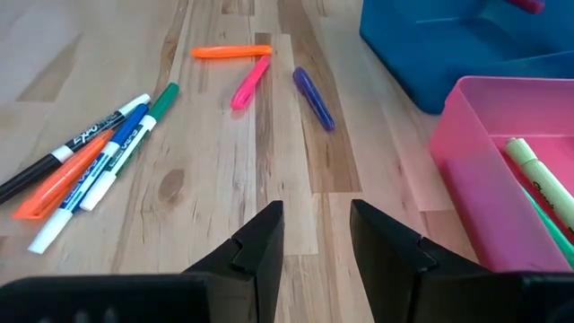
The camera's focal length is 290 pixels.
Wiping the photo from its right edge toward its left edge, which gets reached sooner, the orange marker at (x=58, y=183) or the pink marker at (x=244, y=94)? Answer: The pink marker
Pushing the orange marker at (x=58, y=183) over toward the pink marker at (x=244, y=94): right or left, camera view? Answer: Right
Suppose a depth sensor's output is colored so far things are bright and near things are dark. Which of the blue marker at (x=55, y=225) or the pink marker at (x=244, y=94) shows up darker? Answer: The blue marker
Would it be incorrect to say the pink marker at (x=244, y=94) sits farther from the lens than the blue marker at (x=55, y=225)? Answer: No
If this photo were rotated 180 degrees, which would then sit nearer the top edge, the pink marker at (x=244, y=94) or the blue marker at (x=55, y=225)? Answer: The blue marker
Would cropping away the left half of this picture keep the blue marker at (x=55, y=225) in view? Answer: No
